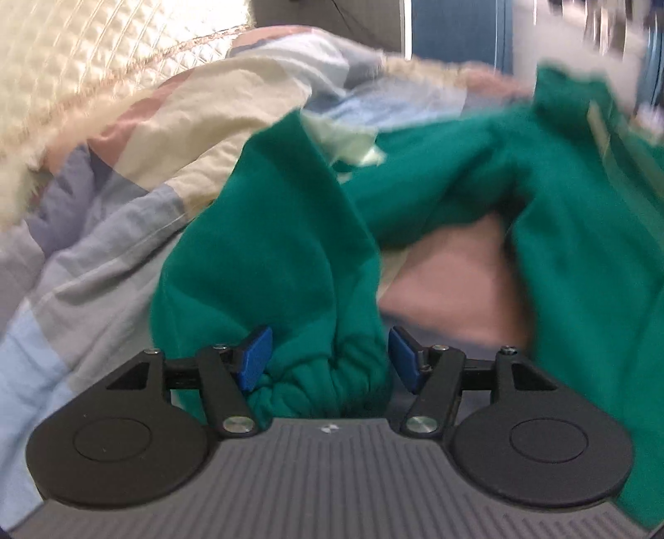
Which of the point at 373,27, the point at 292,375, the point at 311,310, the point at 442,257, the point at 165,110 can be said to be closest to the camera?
the point at 292,375

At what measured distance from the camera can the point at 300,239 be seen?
0.500 ft

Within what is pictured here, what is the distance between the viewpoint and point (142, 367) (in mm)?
78

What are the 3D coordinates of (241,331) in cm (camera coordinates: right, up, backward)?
(-4.2, -3.3, -13.7)

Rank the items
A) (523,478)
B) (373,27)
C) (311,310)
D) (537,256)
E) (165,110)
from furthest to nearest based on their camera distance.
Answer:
(373,27), (165,110), (537,256), (311,310), (523,478)

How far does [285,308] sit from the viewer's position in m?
0.143

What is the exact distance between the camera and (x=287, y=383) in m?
0.121

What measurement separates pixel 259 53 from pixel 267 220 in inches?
13.59

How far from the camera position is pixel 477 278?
0.660ft

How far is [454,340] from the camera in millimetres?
172

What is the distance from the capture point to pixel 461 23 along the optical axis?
37.15 inches

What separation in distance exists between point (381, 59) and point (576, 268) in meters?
0.626

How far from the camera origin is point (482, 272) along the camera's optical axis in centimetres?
20.4

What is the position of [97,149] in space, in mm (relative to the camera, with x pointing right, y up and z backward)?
(-280, 131, -277)

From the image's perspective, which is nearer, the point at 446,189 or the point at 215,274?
the point at 215,274

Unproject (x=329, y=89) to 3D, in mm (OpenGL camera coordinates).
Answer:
(-5, 285, -471)

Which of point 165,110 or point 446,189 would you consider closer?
point 446,189

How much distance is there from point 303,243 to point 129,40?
0.748 m

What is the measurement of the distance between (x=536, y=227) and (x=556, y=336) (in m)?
0.079

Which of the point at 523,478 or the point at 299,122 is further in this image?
the point at 299,122

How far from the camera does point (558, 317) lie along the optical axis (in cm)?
14.2

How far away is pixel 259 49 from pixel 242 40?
29.1 cm

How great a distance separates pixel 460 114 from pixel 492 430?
1.594 feet
